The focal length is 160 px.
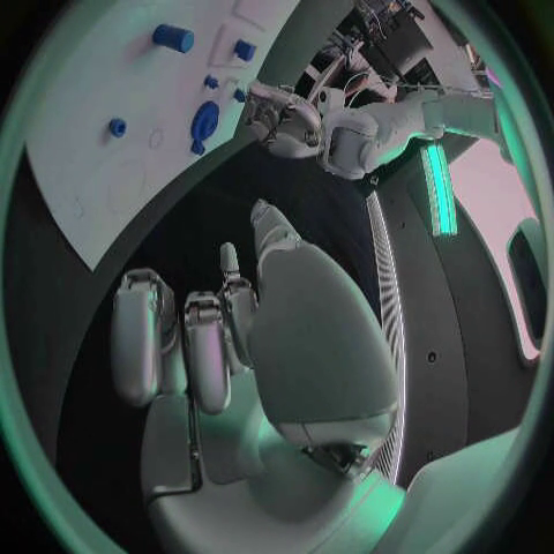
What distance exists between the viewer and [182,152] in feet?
0.703

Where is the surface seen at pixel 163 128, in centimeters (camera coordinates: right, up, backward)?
(-14.3, 15.6, -14.0)

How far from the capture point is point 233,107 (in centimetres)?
25.7

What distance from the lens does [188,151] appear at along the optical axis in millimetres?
229

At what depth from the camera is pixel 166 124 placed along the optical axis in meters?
0.140

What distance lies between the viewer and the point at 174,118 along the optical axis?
146mm

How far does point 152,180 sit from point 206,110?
0.402 ft

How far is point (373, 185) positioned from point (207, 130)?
3040 millimetres

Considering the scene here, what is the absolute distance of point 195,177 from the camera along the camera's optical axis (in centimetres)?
32.7

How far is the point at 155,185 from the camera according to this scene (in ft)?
0.641

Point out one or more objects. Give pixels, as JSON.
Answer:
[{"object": "green light strip", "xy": [438, 191]}]

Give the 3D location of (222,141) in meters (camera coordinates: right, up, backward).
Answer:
(-0.124, 0.270, -0.322)

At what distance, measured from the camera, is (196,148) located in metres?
0.228
